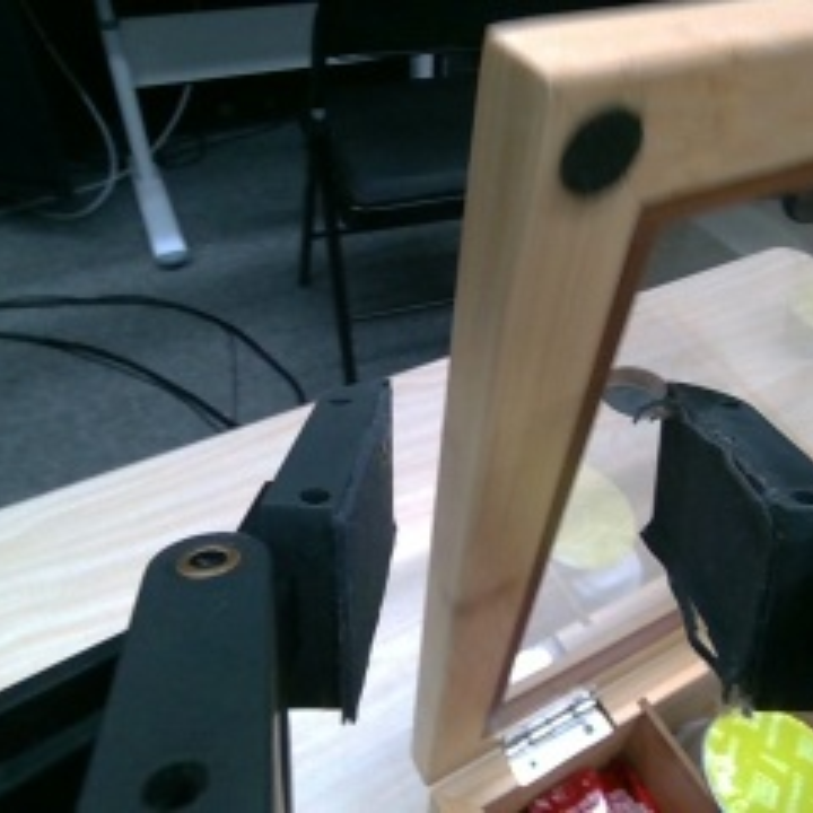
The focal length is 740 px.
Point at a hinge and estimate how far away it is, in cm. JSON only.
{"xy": [553, 736], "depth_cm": 24.9}
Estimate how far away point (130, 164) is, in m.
1.85
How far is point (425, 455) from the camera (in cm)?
43.6
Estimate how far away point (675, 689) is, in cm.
26.4
